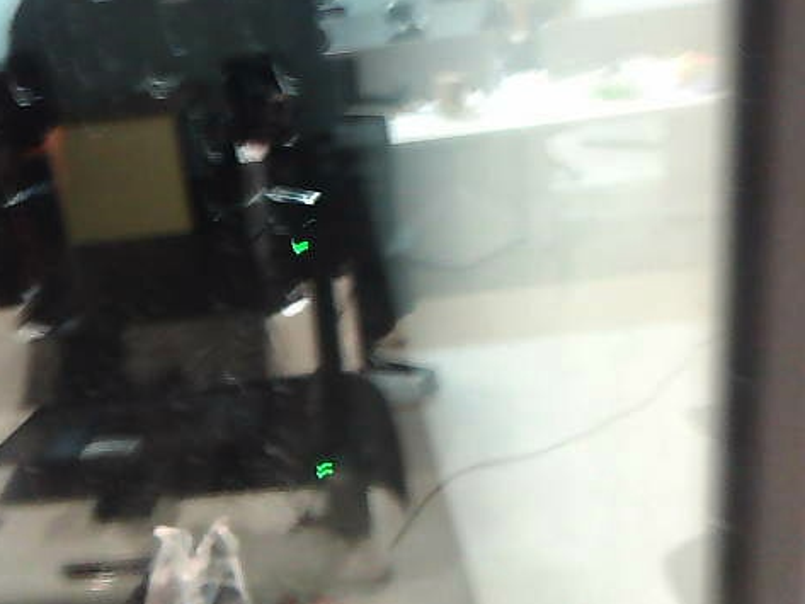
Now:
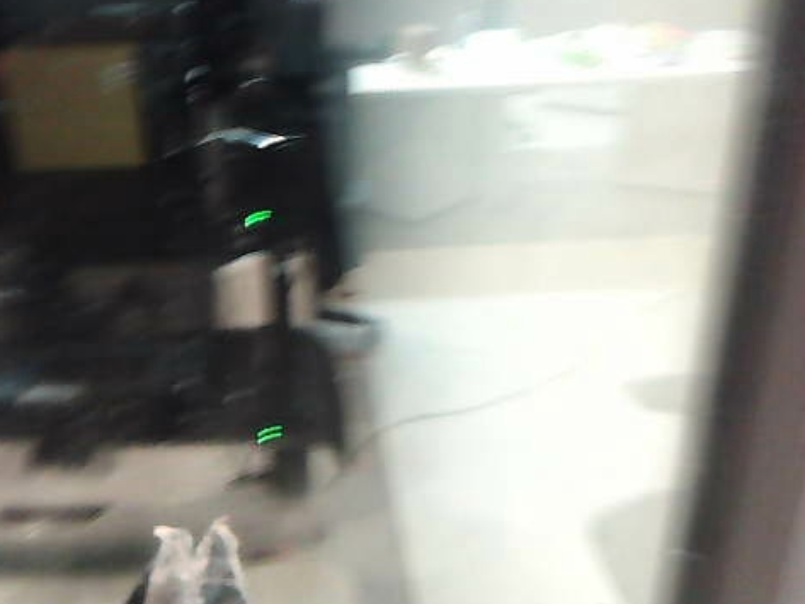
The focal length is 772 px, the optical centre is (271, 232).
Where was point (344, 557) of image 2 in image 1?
[411, 597]
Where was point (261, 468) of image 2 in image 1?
[321, 511]
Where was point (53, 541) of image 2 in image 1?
[117, 592]
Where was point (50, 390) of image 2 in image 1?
[110, 444]
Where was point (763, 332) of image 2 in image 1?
[763, 295]
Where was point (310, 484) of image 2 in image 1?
[372, 525]
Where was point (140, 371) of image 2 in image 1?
[197, 423]
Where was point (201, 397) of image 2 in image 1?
[258, 445]
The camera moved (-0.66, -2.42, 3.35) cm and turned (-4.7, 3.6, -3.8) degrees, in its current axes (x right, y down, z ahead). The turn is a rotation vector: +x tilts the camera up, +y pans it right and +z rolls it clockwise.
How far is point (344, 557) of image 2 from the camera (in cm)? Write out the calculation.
In image 1: (411, 597)
Lens distortion: small
Without the rotation = (411, 597) rotated by (4.7, -3.6, 3.8) degrees = (336, 526)
Shift in y = 526 - 557 = -31 px
Pixels from centre = 526 - 232 = 294 px
Depth = (focal length * move down - pixels from centre * move ahead) / shift = (772 * (-2.42) - 294 * 3.35) / (-31) = (-1868.24 - 984.9) / (-31) = -2853.14 / (-31) = 92.0 cm
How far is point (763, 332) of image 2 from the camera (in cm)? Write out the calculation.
In image 1: (763, 295)
Lens distortion: small
Without the rotation = (763, 295) rotated by (4.7, -3.6, 3.8) degrees = (692, 260)
Shift in y = 260 - 332 = -72 px
Pixels from centre = 260 - 232 = 28 px
Depth = (focal length * move down - pixels from centre * move ahead) / shift = (772 * (-2.42) - 28 * 3.35) / (-72) = (-1868.24 - 93.8) / (-72) = -1962.04 / (-72) = 27.3 cm
